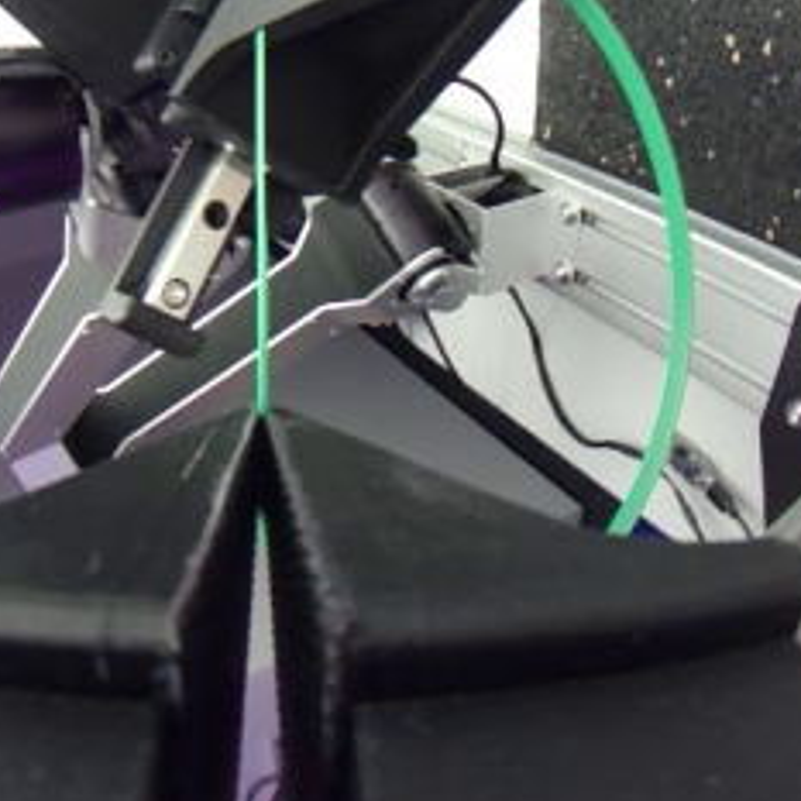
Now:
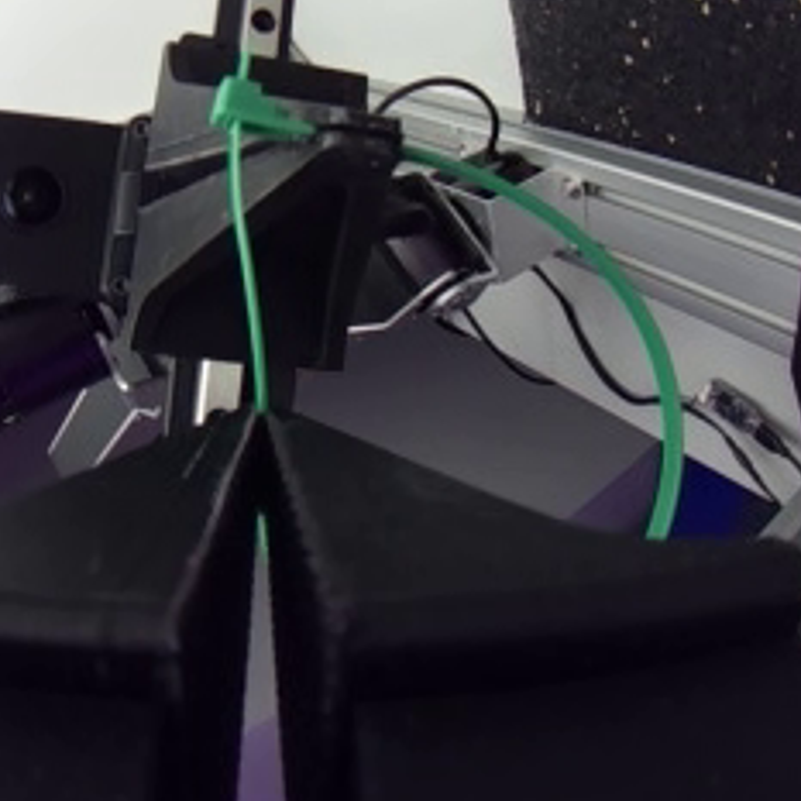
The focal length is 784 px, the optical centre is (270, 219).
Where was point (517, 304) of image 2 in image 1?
[484, 327]
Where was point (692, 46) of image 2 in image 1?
[715, 91]
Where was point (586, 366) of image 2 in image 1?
[543, 401]
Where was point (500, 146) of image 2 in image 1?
[502, 162]
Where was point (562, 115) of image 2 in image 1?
[569, 142]
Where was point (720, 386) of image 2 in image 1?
[678, 439]
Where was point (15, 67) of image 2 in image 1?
hidden
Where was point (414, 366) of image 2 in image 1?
[353, 388]
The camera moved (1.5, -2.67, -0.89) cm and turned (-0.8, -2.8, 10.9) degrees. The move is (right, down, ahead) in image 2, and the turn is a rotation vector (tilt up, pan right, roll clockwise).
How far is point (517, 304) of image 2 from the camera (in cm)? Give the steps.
In image 1: (484, 327)
Lens distortion: too large to triangulate
Estimated depth ≈ 61.5 cm
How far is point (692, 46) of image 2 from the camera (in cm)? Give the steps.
In image 1: (715, 91)
Lens distortion: too large to triangulate
Estimated depth ≈ 35.1 cm
